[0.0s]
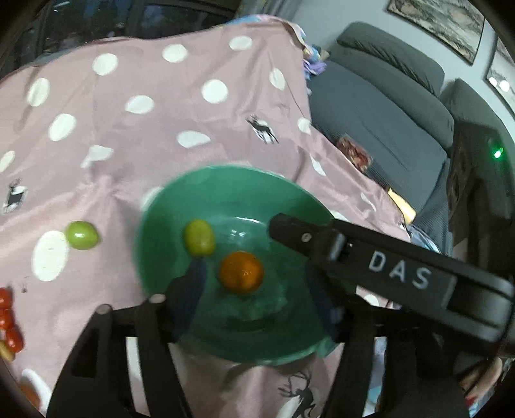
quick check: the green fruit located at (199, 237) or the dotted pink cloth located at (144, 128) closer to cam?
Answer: The green fruit
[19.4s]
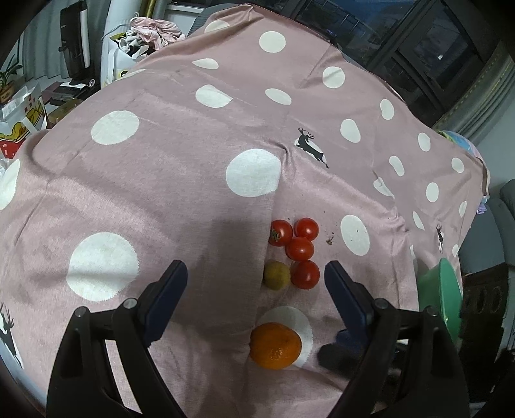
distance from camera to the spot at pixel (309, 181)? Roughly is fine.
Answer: Approx. 266 millimetres
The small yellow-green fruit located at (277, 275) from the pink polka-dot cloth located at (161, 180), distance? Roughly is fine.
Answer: Approx. 145 millimetres
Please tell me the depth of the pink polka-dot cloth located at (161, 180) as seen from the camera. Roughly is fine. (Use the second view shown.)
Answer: Approx. 182 millimetres
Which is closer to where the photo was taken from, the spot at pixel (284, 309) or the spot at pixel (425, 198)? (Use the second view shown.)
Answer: The spot at pixel (284, 309)
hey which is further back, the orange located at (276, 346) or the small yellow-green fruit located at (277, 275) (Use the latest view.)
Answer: The small yellow-green fruit
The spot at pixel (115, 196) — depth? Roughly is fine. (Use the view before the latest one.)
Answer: Approx. 189 millimetres
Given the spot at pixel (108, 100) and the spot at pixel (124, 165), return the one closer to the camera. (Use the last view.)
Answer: The spot at pixel (124, 165)
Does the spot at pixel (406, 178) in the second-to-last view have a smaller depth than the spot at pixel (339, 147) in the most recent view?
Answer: No
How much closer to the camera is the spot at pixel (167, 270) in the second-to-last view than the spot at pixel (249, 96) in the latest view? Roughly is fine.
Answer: 182 millimetres
